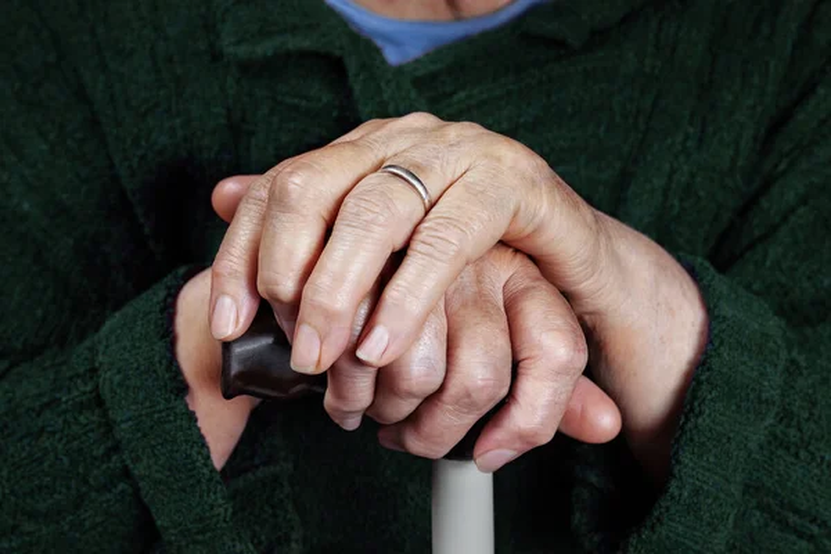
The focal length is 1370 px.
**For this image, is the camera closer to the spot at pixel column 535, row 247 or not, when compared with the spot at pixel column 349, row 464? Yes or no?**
Yes.

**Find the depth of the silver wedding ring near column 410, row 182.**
Roughly 0.469 m.

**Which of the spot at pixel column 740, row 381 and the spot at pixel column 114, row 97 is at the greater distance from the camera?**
The spot at pixel column 114, row 97.

